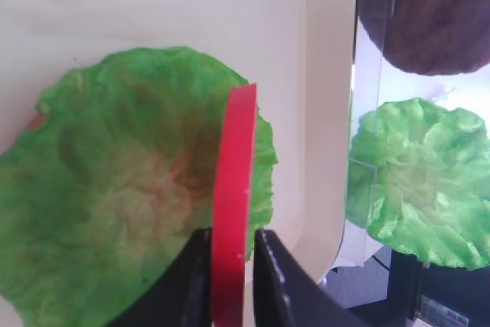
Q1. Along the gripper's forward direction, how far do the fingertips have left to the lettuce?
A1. 22 millimeters

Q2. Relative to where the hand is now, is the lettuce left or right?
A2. left

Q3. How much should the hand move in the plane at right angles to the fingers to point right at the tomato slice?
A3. 1 millimeter to the left, then 23 millimeters up

